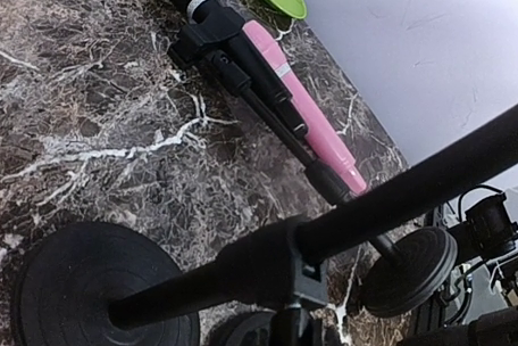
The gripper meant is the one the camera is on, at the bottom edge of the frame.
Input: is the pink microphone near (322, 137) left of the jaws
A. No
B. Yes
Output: A. No
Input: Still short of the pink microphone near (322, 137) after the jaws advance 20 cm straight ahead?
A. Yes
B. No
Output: A. Yes
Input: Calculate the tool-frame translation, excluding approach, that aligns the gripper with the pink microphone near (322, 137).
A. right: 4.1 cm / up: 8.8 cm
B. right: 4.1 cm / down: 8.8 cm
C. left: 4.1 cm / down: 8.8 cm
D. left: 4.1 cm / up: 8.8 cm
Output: B. right: 4.1 cm / down: 8.8 cm
